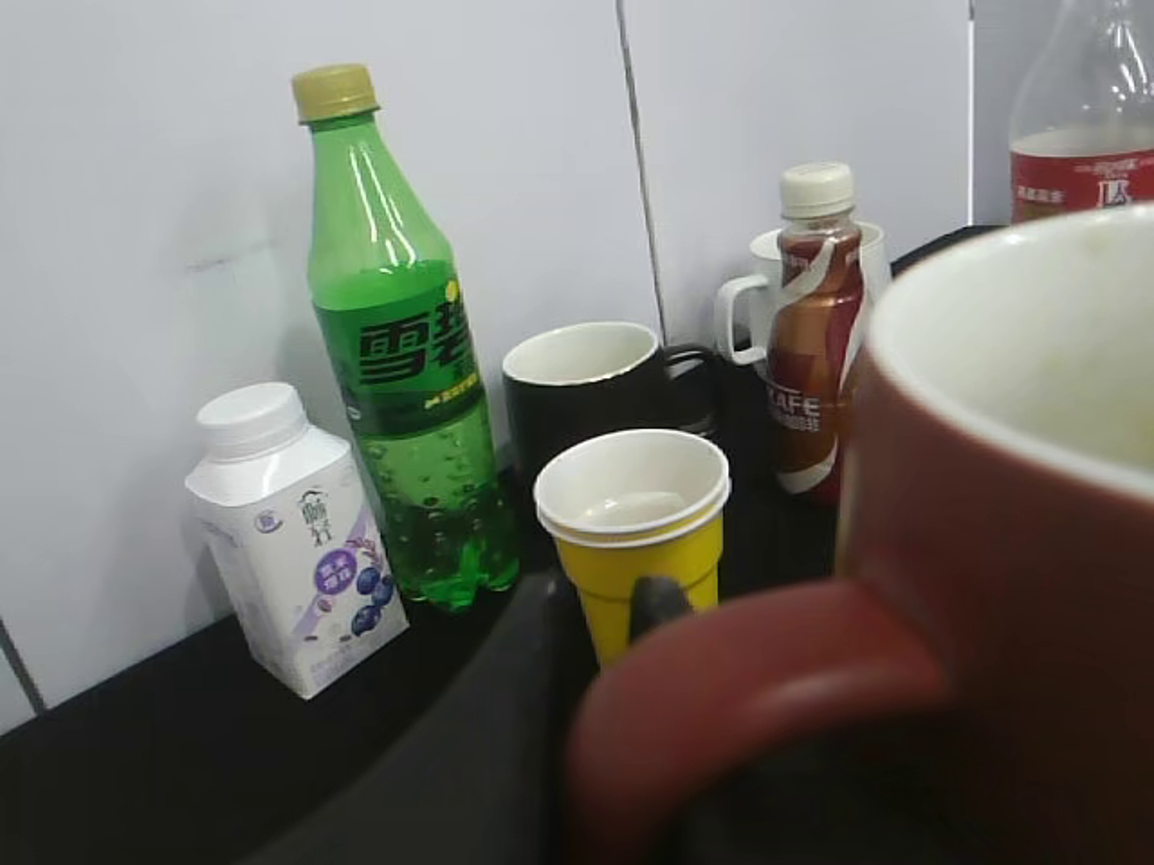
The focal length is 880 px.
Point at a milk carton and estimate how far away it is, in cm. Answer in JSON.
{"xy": [291, 534], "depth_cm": 35.1}
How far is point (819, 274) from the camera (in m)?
0.401
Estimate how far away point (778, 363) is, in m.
0.423
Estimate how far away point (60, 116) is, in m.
0.352
